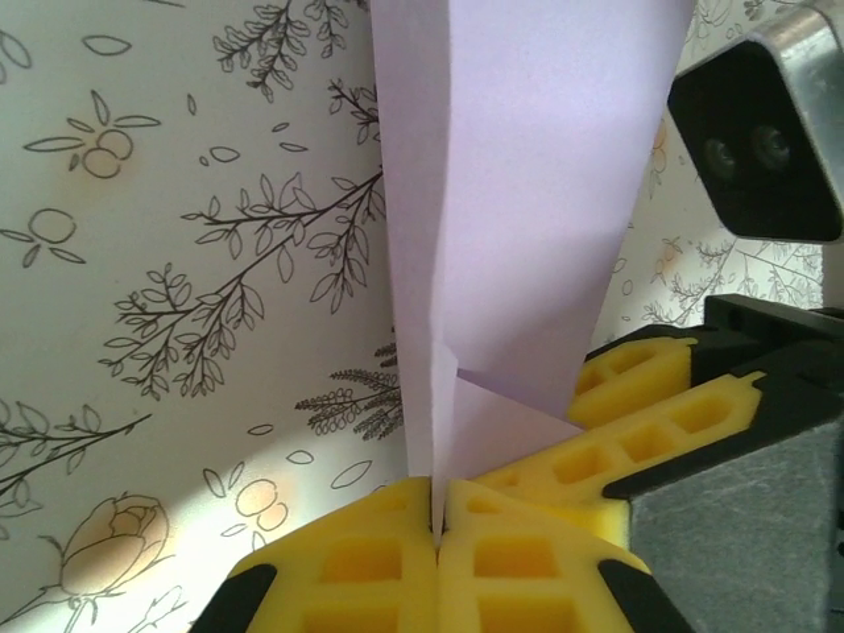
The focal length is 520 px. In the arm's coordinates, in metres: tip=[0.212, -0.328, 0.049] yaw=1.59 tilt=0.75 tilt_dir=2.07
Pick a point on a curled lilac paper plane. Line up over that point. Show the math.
Curled lilac paper plane: at (520, 108)
Spot straight below the gripper: (340, 449)
Gap right in the image: about 0.025 m
Gap up in the image: about 0.075 m
Image right, in the arm's axes = (cos(yaw), sin(yaw)) = (cos(1.59), sin(1.59)) = (-0.019, 1.000)
Image up, in the arm's axes = (-sin(yaw), cos(yaw)) = (-1.000, -0.019)
Move = gap right * image right + gap up * image up = 0.025 * (-0.019, 1.000) + 0.075 * (-1.000, -0.019) = (-0.075, 0.024) m
Target = tip + move = (0.212, -0.328) + (-0.075, 0.024) = (0.137, -0.304) m
Distance to move = sqrt((-0.075)^2 + 0.024^2) = 0.079 m
Lined up before the move (within 0.02 m)? 0.079 >= 0.02, so no
